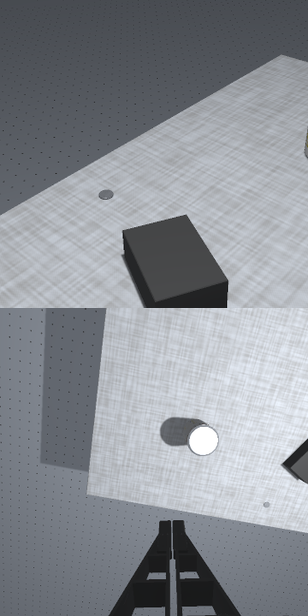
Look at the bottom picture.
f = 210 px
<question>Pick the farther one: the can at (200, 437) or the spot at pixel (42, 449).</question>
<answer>the spot at pixel (42, 449)</answer>
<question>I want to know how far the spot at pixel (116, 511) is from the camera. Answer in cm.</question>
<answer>~161.6 cm</answer>
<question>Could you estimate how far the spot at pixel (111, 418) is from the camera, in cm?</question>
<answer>~54.2 cm</answer>
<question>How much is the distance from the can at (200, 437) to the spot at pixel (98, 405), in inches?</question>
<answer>~10.7 in</answer>
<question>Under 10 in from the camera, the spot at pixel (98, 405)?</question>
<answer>no</answer>
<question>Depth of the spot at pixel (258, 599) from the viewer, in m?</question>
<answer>~1.814 m</answer>
